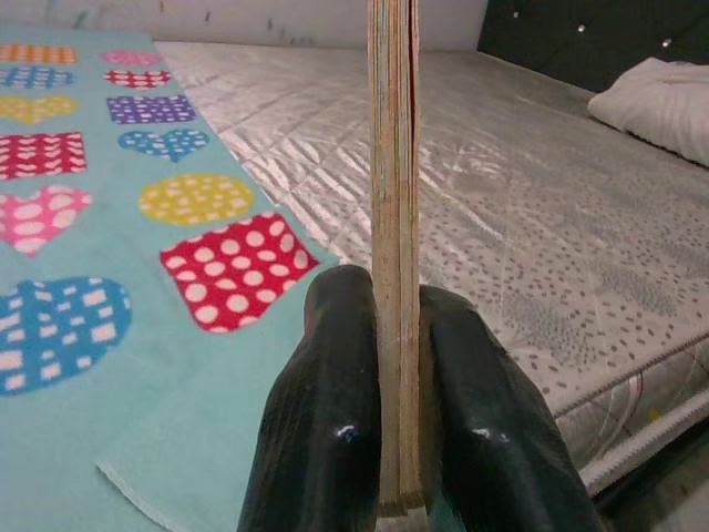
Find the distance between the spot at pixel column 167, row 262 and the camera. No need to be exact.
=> 44 cm.
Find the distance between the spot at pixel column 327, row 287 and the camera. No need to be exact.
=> 8 cm.
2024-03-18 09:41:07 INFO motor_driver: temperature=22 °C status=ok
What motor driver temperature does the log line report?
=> The log line reports a temperature of 22 °C.
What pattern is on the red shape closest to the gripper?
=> White polka dots
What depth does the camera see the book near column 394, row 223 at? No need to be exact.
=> 8 cm.
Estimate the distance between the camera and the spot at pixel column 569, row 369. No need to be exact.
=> 40 cm.
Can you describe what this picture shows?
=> A dark two-fingered gripper holds a thin, tan, layered object upright in front of a bare mattress and a teal cloth printed with colourful shapes.
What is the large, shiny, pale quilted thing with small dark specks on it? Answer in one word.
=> Mattress
